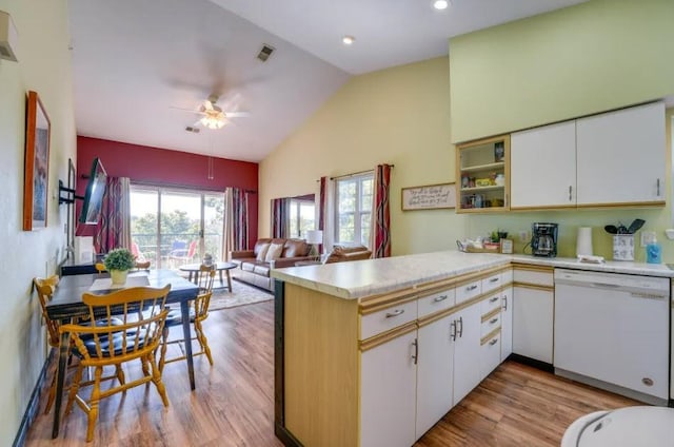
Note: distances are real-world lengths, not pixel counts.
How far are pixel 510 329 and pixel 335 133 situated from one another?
4.23 metres

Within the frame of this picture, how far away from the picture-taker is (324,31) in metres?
3.28

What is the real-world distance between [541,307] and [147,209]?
285 inches

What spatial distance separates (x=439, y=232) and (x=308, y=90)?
3441mm

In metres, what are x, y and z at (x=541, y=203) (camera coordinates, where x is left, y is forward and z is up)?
(-1.94, 2.76, 0.18)

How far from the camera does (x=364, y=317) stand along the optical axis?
131 centimetres

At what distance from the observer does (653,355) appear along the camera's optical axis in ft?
6.70

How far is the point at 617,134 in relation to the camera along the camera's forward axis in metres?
2.36

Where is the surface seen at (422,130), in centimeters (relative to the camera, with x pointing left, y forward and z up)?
(-122, 412, 132)

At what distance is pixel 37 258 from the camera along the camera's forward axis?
7.03ft

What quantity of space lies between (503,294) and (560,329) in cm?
50

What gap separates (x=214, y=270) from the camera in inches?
167

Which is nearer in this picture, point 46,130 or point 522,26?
point 46,130

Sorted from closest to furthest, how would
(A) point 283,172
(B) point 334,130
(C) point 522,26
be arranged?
(C) point 522,26
(B) point 334,130
(A) point 283,172

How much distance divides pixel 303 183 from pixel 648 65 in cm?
520

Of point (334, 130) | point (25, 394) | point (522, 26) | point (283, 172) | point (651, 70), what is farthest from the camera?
point (283, 172)

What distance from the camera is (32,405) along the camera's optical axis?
6.23 ft

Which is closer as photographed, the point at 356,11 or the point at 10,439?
the point at 10,439

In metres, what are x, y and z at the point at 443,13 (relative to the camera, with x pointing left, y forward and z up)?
(-1.03, 2.80, 2.02)

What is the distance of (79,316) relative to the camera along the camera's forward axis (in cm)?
183

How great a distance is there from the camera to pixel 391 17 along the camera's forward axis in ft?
9.63

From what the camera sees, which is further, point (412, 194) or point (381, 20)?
point (412, 194)

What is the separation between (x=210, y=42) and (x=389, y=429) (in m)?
4.67
